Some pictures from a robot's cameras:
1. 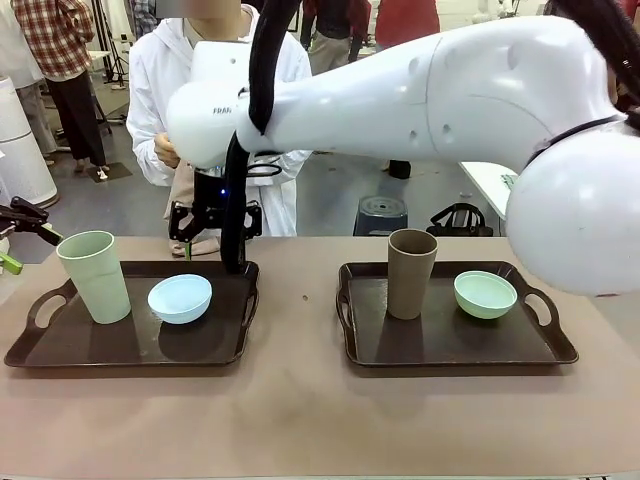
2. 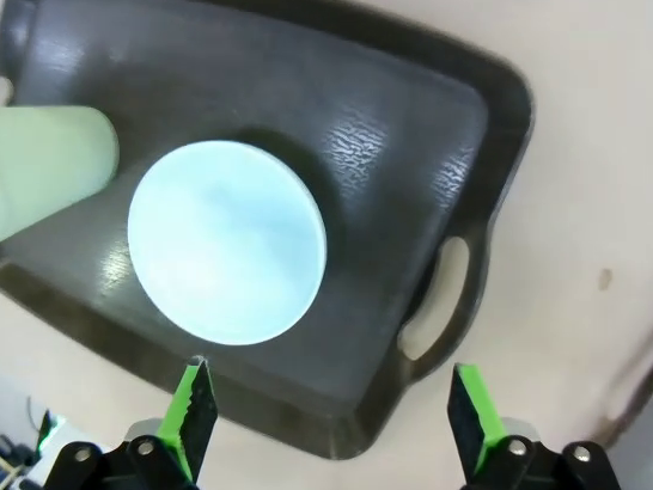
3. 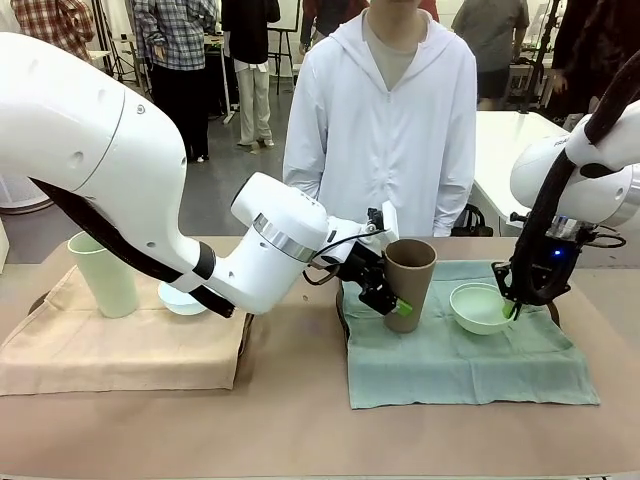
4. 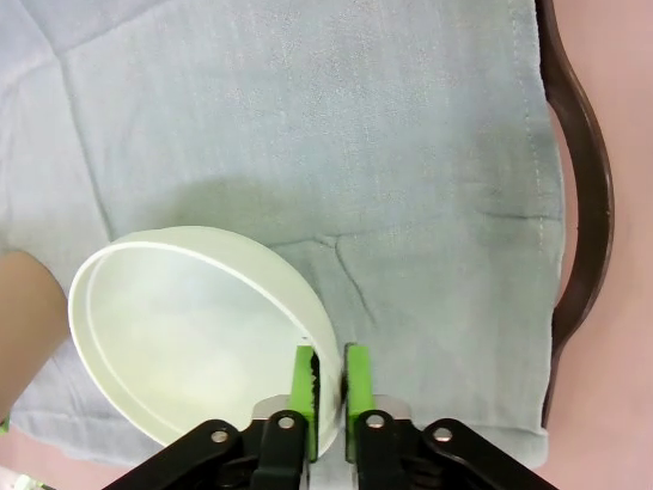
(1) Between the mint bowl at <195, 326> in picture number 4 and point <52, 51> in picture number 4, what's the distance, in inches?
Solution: 6.0 in
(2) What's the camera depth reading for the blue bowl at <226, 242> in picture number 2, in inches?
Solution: 9.8 in
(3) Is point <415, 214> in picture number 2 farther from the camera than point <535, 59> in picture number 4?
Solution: yes
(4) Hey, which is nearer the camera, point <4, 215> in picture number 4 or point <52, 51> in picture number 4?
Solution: point <52, 51> in picture number 4
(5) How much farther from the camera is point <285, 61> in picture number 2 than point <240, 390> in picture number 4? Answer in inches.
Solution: 2.3 in
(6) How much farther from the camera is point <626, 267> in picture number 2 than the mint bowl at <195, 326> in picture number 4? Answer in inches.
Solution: 1.7 in
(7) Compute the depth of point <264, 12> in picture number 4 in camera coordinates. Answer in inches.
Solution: 5.6 in
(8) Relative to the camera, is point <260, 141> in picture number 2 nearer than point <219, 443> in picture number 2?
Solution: yes
